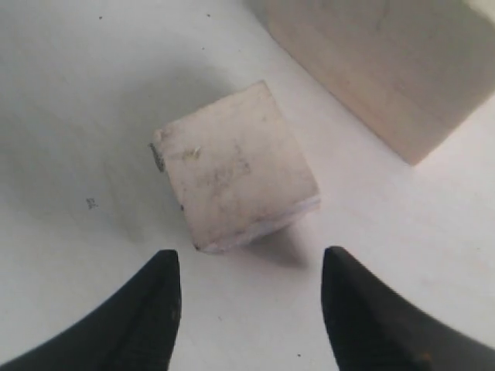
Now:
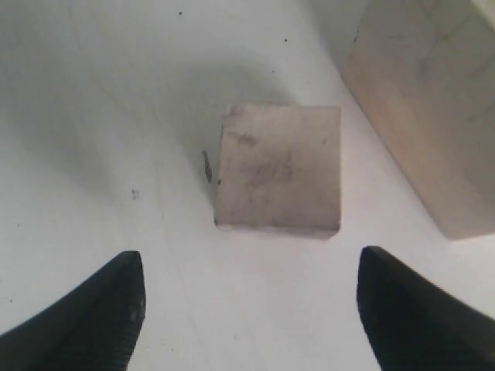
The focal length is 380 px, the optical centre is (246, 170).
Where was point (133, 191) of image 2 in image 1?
[88, 200]
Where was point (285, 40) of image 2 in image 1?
[208, 15]
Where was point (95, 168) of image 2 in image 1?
[47, 188]
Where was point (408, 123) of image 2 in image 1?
[335, 56]
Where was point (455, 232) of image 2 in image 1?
[414, 155]
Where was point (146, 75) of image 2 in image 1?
[78, 84]
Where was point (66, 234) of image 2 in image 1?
[32, 260]
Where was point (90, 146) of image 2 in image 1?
[37, 168]
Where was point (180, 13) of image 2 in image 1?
[100, 17]
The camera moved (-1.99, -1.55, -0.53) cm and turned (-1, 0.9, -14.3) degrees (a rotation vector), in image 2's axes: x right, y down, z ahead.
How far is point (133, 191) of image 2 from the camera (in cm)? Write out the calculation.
In image 1: (88, 200)
Lens distortion: small
With the camera's turn undone = (88, 200) rotated by (1, -0.9, 14.3) degrees = (79, 153)
Disparity in x = 79 - 133 = -54 px
Pixels from centre = 79 - 246 = -167 px
Depth = (focal length × move right - pixels from centre × move ahead) / disparity = (380 × (-1.99) - (-167) × (-0.53)) / (-54) = (-756.2 - 88.51) / (-54) = -844.71 / (-54) = 15.6 cm
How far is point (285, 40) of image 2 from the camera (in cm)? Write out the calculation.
In image 1: (208, 15)
Lens distortion: small
With the camera's turn undone = (208, 15) rotated by (1, -0.9, 14.3) degrees = (242, 2)
Disparity in x = 242 - 285 = -43 px
Pixels from centre = 242 - 246 = -4 px
Depth = (focal length × move right - pixels from centre × move ahead) / disparity = (380 × (-1.99) - (-4) × (-0.53)) / (-43) = (-756.2 - 2.12) / (-43) = -758.32 / (-43) = 17.6 cm
